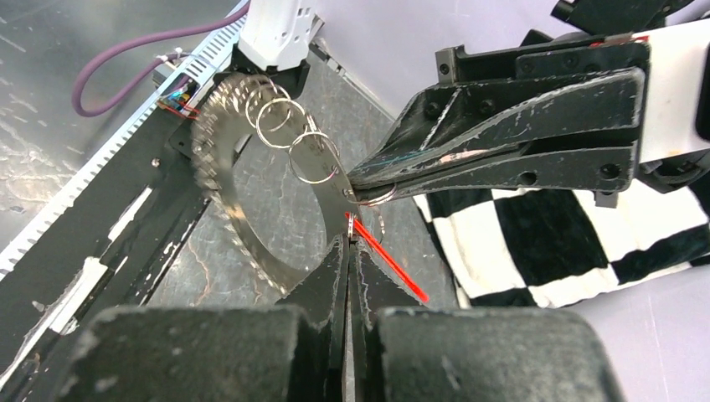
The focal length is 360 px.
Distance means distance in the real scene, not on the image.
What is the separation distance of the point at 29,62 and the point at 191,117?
0.542 feet

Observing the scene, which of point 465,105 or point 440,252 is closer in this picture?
point 465,105

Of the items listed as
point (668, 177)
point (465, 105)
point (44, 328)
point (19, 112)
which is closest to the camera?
point (465, 105)

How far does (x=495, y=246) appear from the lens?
629 mm

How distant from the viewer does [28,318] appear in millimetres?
326

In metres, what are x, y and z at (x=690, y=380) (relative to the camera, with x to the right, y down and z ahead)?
(0.539, 0.285, 0.576)

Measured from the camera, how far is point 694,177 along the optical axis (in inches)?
8.08

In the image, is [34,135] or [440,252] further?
[440,252]

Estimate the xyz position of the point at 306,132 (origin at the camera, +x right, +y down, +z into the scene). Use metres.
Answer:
(-0.020, -0.030, 0.154)

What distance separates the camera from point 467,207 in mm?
662

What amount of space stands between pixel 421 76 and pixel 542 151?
0.623m

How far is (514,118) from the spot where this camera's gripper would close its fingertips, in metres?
0.087

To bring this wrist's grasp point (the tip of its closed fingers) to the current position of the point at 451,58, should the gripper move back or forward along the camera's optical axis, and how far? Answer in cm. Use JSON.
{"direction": "forward", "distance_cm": 4.5}

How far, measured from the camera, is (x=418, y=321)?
3.3 cm

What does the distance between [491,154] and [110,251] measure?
15.53 inches

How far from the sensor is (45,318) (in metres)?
0.333

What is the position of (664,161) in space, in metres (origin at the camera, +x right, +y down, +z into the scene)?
(0.178, -0.023, 0.205)

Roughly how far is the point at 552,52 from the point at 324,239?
0.432 m

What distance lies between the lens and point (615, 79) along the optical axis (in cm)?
13.9

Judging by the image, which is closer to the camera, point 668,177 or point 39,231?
point 668,177

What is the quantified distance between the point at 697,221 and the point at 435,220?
1.285 ft

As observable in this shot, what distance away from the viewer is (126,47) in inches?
17.63

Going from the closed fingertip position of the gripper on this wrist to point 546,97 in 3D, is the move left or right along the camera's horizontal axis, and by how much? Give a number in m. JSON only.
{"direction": "right", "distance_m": 0.081}

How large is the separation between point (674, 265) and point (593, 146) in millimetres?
631

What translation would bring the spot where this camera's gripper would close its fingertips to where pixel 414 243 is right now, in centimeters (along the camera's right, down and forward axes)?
(11.4, 5.9, 52.2)

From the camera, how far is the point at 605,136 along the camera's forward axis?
0.506ft

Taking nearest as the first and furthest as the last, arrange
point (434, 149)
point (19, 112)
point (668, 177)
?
point (434, 149)
point (668, 177)
point (19, 112)
